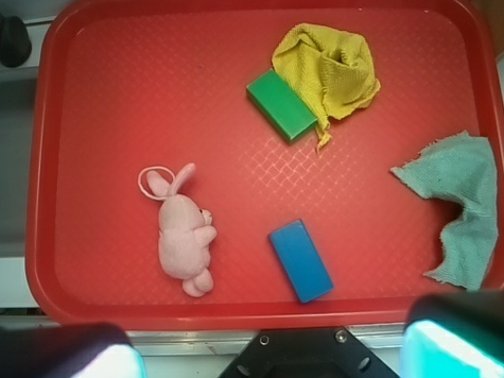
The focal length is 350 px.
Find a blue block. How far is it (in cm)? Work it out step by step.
Location: (300, 260)
Edge pixels: (284, 227), (318, 297)
Apparent size = sqrt((318 - 284)^2 + (297 - 227)^2) = 78 px
Real size: about 6.2 cm
Distance from the camera = focal length * real size / apparent size = 350 * 6.2 / 78 = 27.8 cm
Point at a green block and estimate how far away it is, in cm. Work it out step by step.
Location: (282, 104)
Edge pixels: (257, 78), (305, 132)
Apparent size = sqrt((305 - 257)^2 + (132 - 78)^2) = 72 px
Real size: about 6.1 cm
Distance from the camera = focal length * real size / apparent size = 350 * 6.1 / 72 = 29.7 cm
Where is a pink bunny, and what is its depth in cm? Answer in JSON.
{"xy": [183, 233], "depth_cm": 25.8}
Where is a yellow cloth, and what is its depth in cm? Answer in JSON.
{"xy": [330, 69], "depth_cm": 26.6}
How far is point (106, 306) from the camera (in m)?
0.280
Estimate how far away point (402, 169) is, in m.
0.296
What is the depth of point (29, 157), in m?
0.296
